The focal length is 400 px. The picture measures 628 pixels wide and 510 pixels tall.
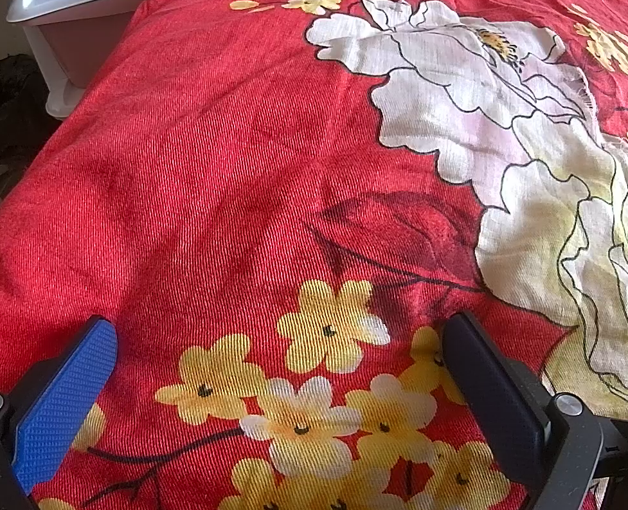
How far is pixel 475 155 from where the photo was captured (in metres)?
0.108

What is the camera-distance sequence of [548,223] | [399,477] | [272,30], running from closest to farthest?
[399,477] < [548,223] < [272,30]

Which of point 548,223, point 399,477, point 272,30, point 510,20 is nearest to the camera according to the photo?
point 399,477

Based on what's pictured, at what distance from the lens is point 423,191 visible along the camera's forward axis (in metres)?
0.102

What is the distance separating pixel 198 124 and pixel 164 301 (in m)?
0.050

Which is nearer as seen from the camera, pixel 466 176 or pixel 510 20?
pixel 466 176

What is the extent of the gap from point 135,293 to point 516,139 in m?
0.122

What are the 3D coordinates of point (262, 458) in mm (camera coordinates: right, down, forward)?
(-10, 45, 79)

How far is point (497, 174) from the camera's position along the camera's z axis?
0.107 m

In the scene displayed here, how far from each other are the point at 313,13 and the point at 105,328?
139mm

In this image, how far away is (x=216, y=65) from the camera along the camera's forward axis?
116 millimetres

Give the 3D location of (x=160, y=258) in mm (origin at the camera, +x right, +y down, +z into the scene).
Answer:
(-37, 1, 90)

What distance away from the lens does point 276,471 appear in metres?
0.078

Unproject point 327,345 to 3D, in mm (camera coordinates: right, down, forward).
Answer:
(3, 21, 89)

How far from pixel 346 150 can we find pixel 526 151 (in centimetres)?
6.2

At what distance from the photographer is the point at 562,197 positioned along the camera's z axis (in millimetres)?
108

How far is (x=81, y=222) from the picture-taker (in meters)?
0.088

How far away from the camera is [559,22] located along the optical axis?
0.575 feet

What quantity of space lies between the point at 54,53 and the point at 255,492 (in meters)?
0.533

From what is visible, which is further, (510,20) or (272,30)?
(510,20)

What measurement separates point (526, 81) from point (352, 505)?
0.150m

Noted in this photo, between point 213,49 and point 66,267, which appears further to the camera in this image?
point 213,49

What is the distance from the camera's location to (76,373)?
69 millimetres
